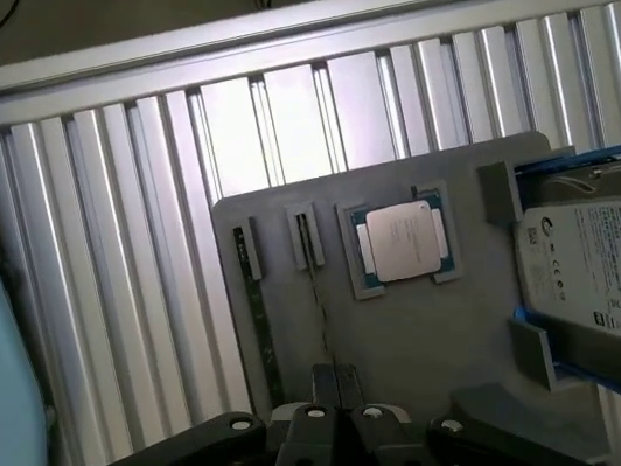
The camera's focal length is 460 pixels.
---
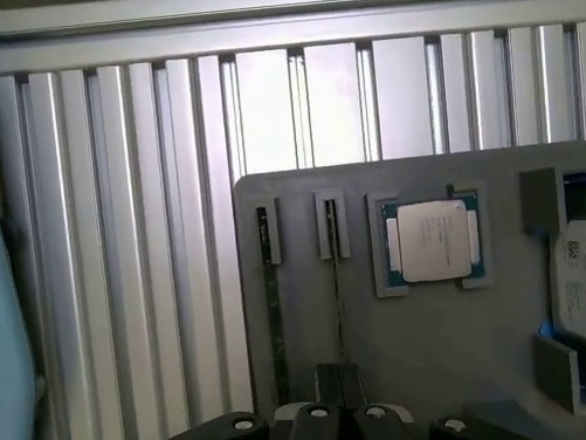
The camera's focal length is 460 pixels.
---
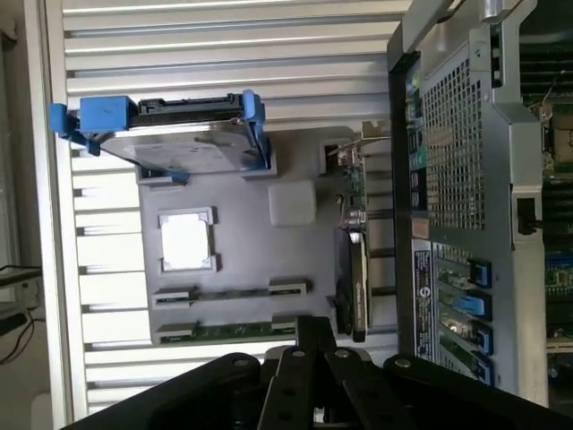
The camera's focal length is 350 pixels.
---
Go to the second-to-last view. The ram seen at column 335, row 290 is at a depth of 26.0 centimeters.
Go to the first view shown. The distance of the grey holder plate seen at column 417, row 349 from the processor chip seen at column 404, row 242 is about 6.8 centimeters.
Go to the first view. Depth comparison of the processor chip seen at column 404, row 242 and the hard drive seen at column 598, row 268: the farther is the processor chip.
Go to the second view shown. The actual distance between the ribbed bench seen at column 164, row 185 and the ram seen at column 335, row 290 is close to 11.7 centimeters.
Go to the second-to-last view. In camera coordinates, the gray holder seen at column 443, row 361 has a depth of 26.0 centimeters.
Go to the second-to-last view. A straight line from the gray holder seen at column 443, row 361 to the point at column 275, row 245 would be 11.9 centimeters long.
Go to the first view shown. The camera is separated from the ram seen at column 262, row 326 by 27.0 centimeters.
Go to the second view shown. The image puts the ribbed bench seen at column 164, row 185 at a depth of 27.2 centimeters.
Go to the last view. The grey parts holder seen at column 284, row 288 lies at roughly 33.2 centimeters from the camera.
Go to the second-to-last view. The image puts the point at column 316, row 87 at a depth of 26.8 centimeters.
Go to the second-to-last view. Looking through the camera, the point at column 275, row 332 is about 26.2 centimeters away.
